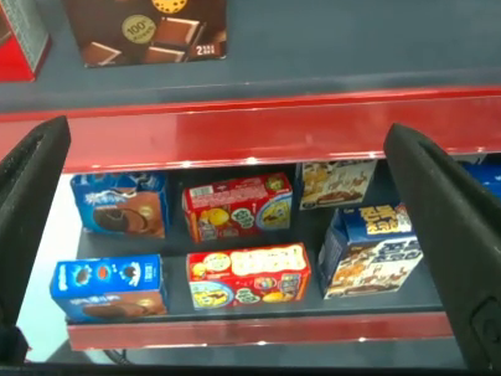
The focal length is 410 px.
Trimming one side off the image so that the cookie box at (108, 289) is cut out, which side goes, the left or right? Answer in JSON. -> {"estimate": "left"}
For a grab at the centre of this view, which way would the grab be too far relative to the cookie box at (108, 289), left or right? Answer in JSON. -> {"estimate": "right"}
